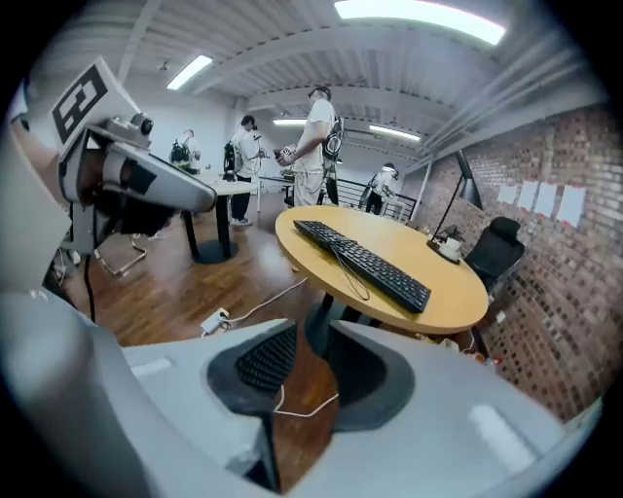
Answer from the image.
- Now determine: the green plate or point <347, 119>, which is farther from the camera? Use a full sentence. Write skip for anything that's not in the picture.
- skip
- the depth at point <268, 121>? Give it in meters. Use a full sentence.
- Along the camera's viewing axis, point <268, 121> is 3.88 m out.
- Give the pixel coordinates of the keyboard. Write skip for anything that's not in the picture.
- <366, 261>
